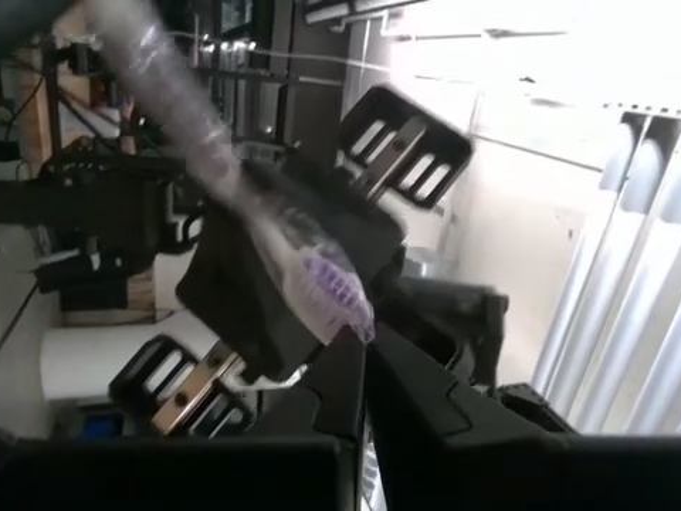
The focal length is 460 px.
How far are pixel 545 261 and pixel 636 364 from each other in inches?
36.89

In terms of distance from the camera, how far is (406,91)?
381.3 cm

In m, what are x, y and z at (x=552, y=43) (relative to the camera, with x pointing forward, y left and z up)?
(2.321, -1.056, 1.058)

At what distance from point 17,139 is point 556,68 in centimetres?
235.1

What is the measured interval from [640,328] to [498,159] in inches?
58.99

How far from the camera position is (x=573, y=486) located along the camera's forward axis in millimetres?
36

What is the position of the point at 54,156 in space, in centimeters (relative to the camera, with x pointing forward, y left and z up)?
(160.9, 102.8, 35.5)

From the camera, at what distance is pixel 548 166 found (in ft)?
7.899

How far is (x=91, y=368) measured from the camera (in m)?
4.109

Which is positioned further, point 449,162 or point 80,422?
point 80,422

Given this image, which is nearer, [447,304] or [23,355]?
[447,304]

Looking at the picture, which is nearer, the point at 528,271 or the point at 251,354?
the point at 251,354

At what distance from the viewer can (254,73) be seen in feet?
14.925

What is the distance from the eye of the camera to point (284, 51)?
457.7cm

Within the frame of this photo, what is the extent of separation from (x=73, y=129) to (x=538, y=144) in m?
2.209

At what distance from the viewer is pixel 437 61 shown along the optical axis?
11.167 ft

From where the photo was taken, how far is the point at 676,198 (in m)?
1.368
